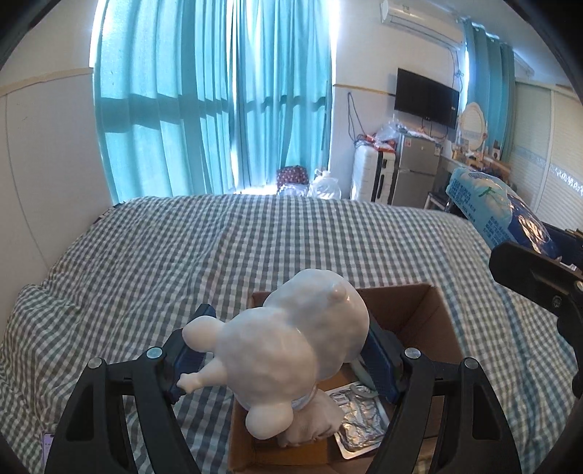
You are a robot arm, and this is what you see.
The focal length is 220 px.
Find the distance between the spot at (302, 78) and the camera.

Its depth is about 5.4 ft.

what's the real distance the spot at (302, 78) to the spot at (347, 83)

Straight line: 1.4 ft.

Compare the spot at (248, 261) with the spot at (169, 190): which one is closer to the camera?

That's the spot at (248, 261).

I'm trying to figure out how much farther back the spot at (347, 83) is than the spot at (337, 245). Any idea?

The spot at (347, 83) sits 3.6 ft further back.

